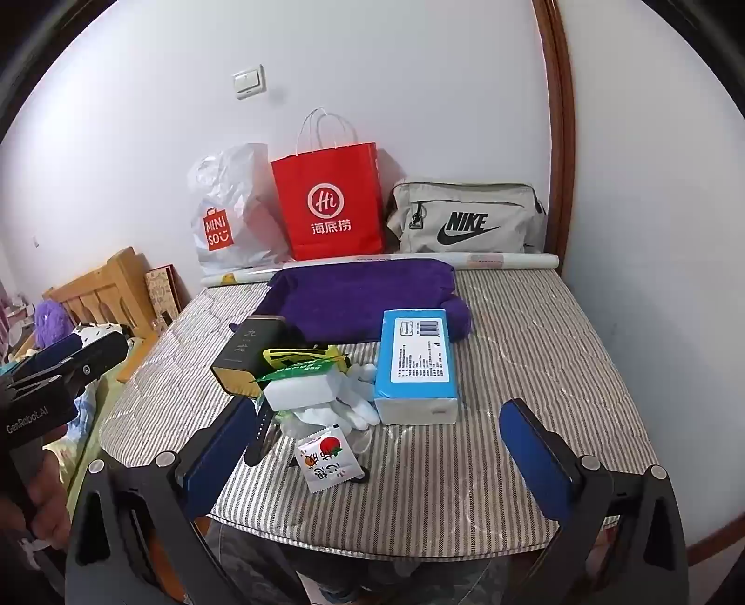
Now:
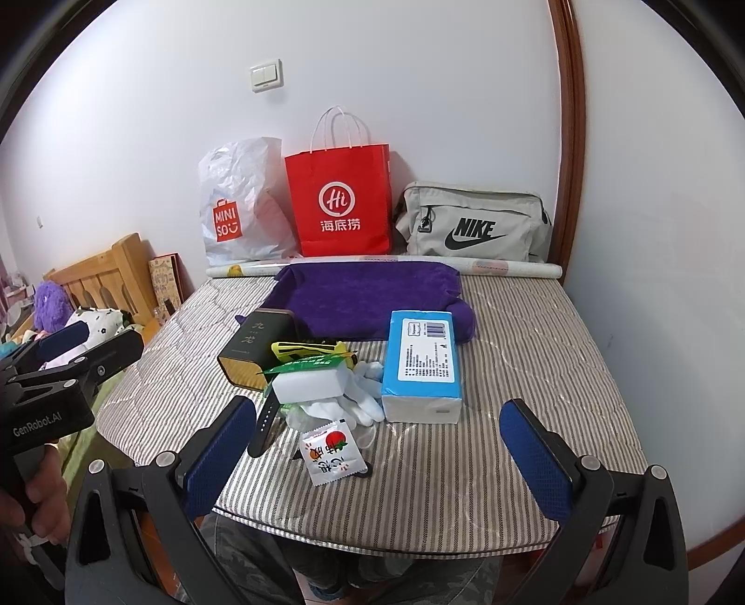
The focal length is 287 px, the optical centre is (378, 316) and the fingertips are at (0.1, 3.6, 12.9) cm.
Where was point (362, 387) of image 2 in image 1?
[356, 391]
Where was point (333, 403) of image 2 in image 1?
[326, 408]
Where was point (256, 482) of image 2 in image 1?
[254, 491]
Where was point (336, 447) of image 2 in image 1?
[331, 453]
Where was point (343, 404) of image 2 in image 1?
[337, 408]
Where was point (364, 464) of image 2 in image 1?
[361, 469]
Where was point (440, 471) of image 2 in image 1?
[438, 473]
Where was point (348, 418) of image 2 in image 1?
[343, 423]
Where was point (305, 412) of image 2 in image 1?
[299, 419]
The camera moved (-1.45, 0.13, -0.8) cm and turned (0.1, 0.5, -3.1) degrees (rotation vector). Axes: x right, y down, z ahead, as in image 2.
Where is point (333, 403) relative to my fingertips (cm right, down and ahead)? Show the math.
In image 1: (326, 408)
Lens distortion: small
Corrected for the turn = (326, 408) rotated by (-0.1, -0.5, 3.1) degrees = (318, 406)
Parallax in x = 318 - 333 = -15 px
Pixels from centre = 318 - 378 = -60 px
Depth = (focal length * move right - pixels from centre * move ahead) / parallax = (287 * (-1.45) - (-60) * (-0.8)) / (-15) = (-416.15 - 48) / (-15) = -464.15 / (-15) = 30.9 cm
Right of the camera ~ -5.0 cm
Down from the camera ~ 9.7 cm
Offset = (right, down, depth) - fingertips = (-5.0, 9.7, 30.9) - (0.1, 3.6, 12.9) = (-5.1, 6.1, 18.0) cm
Between the fingers? no
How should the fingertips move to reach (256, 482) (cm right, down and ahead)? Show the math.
In image 1: (254, 491)
Lens distortion: too large to triangulate
Depth ~ 26.8 cm
Right of the camera ~ -14.0 cm
Down from the camera ~ 19.1 cm
Offset = (right, down, depth) - fingertips = (-14.0, 19.1, 26.8) - (0.1, 3.6, 12.9) = (-14.1, 15.5, 13.9) cm
Between the fingers? no
